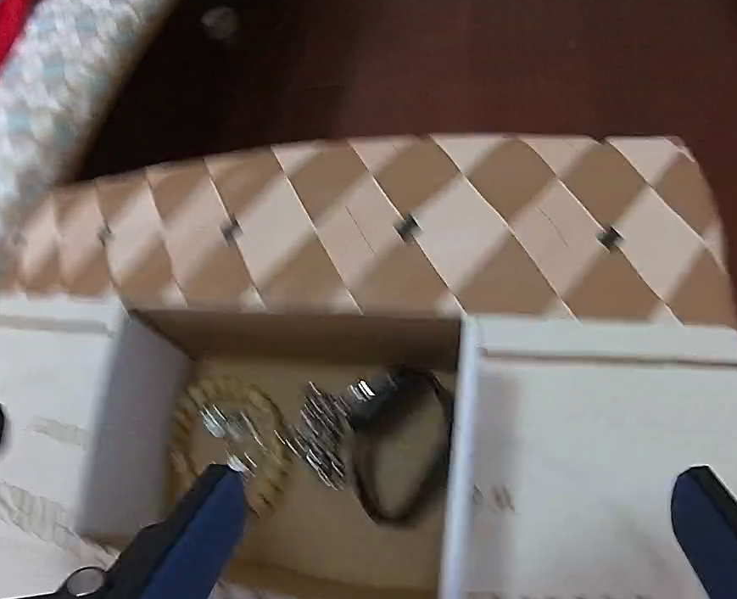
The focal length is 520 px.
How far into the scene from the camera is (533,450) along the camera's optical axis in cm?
24.4

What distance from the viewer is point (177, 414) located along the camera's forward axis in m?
0.289

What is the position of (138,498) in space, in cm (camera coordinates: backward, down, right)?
(-25.2, 10.5, -12.9)

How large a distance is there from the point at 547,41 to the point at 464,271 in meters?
0.933

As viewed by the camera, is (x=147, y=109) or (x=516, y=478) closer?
(x=516, y=478)

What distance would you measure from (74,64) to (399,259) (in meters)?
0.545

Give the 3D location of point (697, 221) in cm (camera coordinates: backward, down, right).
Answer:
(-27.4, -5.1, 20.0)

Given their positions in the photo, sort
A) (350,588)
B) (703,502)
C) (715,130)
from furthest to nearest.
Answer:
(715,130)
(350,588)
(703,502)

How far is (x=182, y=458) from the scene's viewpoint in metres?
0.278

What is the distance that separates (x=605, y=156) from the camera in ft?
1.003

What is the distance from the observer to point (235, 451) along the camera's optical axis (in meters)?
0.277

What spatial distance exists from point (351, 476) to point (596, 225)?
0.200 metres

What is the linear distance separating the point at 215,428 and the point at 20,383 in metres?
0.195

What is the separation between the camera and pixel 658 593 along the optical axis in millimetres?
197

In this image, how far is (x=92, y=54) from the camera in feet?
1.838

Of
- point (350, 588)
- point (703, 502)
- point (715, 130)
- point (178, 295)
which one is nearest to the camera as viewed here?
point (703, 502)

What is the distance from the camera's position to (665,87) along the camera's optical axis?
87.5cm

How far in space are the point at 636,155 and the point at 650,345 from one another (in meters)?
0.134

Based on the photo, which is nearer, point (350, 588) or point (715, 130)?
point (350, 588)

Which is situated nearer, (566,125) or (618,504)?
(618,504)

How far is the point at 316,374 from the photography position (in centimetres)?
28.5

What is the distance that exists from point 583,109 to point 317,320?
2.824 feet

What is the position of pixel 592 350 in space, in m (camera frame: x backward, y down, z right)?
(-0.258, 0.027, 0.118)
